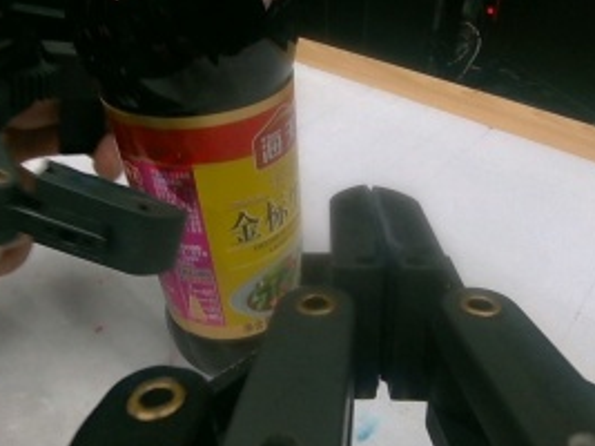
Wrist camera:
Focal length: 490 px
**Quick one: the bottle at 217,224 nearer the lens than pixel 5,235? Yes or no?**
No.

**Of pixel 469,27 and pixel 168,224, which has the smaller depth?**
Pixel 168,224.

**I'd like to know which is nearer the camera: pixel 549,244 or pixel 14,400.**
Pixel 14,400.

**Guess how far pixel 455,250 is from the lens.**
27.6 cm.

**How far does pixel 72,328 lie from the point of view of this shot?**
24.8 cm.

